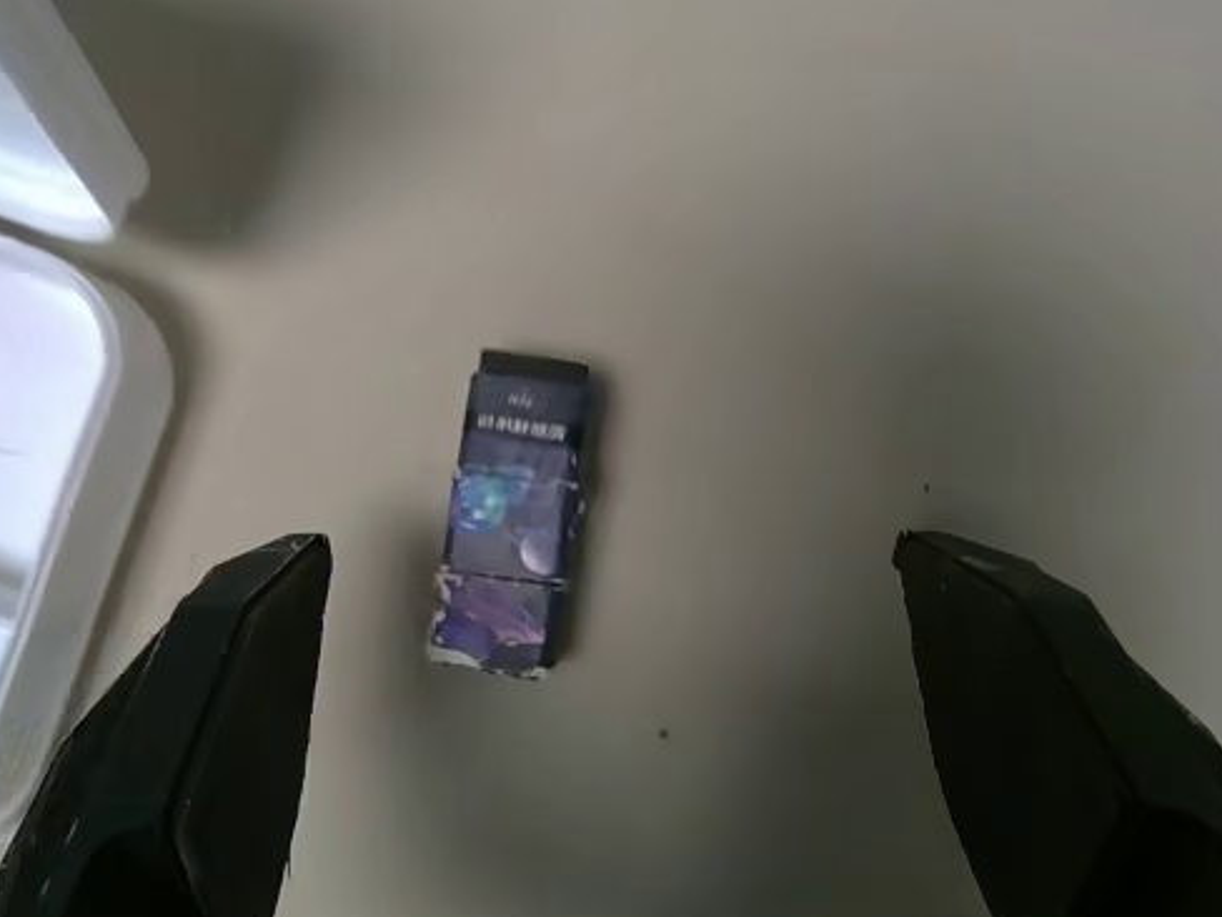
Compute the real length of the tiny dark blue-grey block at (514, 517). (Unit: meters) Round it. -> 0.04 metres
will need to grip the tiny dark blue-grey block at (514, 517), how wide is it
(Unit: meters) Round it. -> 0.02 metres
Tell me the distance from the viewpoint to the tiny dark blue-grey block at (514, 517). (Unit: meters) Round it. -> 0.13 metres
